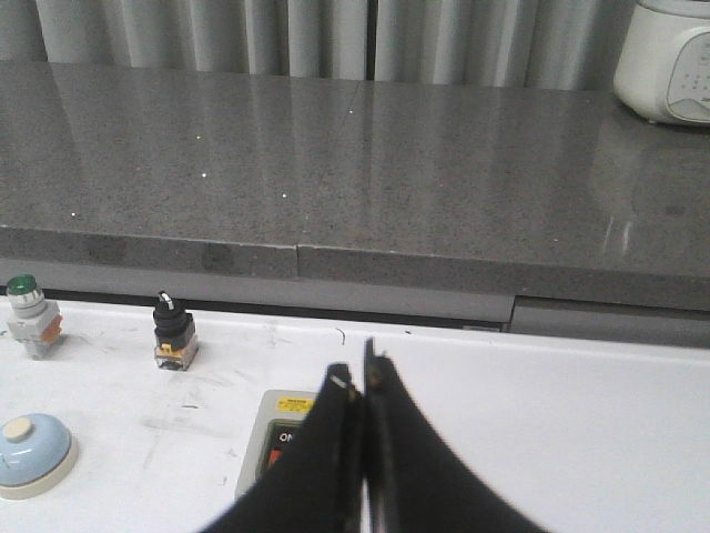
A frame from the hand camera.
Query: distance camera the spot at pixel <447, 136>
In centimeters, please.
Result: 81.7 centimeters
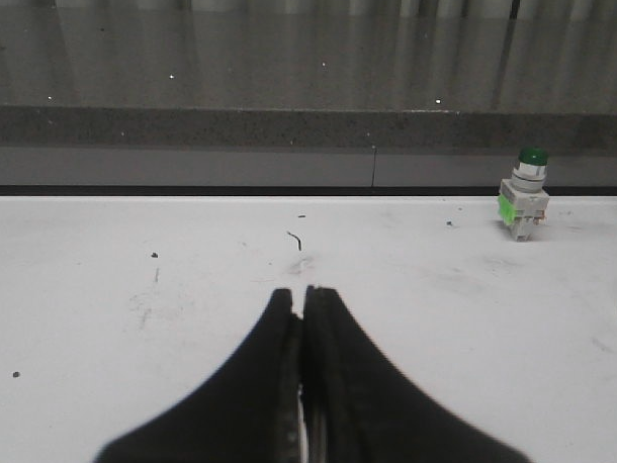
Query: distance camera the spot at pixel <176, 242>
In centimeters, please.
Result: 45.0 centimeters
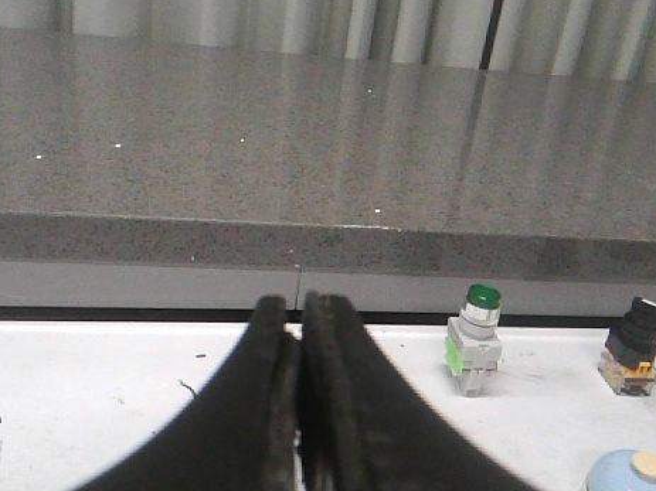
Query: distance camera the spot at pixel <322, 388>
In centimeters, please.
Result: 9.6 centimeters
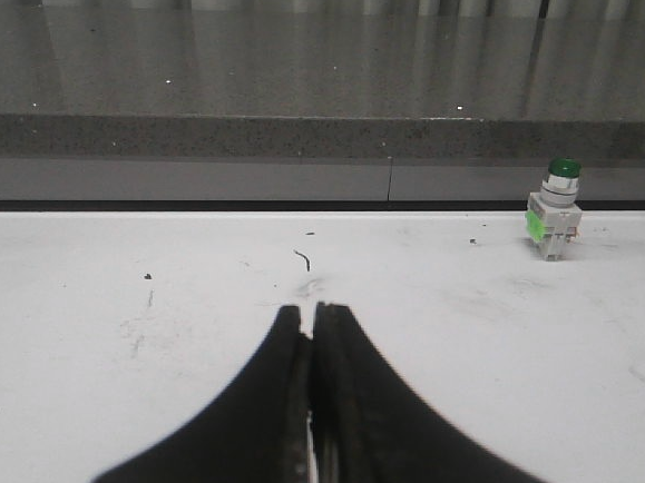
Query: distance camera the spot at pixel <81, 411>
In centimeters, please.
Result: 31.6 centimeters
